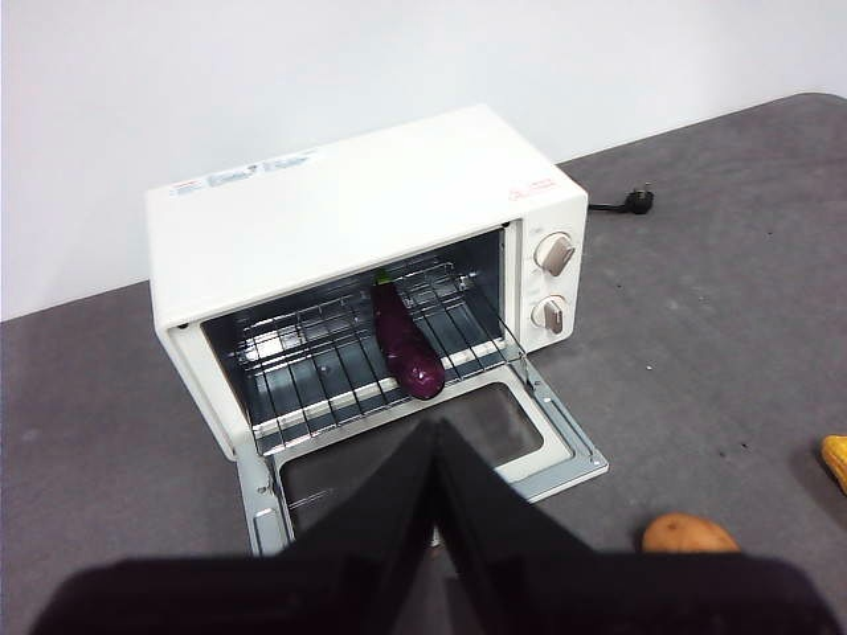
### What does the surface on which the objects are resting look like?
The objects are resting on a flat, dark grey surface.

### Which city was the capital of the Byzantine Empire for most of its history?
Constantinople was the capital of the Byzantine Empire for most of its history.

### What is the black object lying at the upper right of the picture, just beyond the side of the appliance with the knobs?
It is an electrical power plug on a cord.

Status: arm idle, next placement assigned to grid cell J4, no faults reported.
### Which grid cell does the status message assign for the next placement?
Grid cell J4.

### How far is the eggplant at pixel [406, 347] from where the fingertips are? A rough figure will do.
about 394 mm

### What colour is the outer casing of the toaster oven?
The outer casing of the toaster oven is white.

